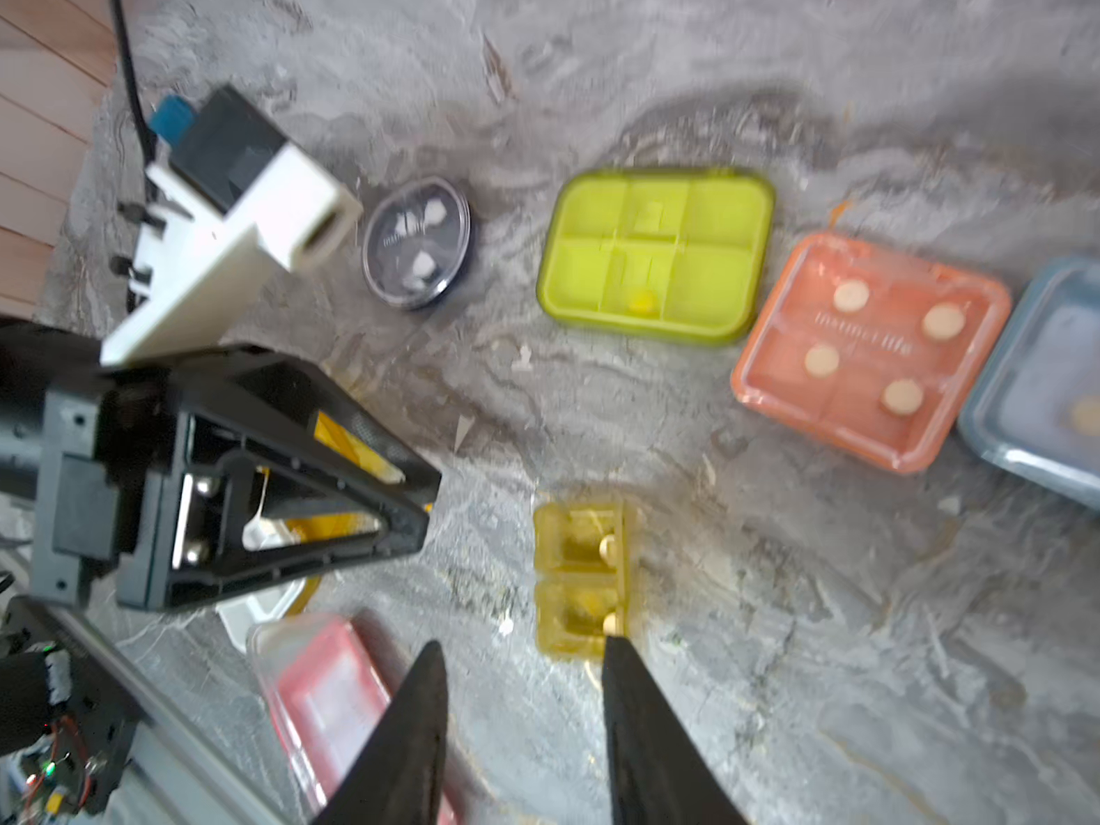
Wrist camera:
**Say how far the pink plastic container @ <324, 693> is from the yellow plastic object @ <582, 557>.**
166mm

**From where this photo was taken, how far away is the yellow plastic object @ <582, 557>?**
204mm

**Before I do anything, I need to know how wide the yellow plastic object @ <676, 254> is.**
97mm

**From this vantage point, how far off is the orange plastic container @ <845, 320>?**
176mm

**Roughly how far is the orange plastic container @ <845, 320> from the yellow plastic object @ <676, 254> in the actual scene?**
68mm

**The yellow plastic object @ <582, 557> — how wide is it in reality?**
39mm

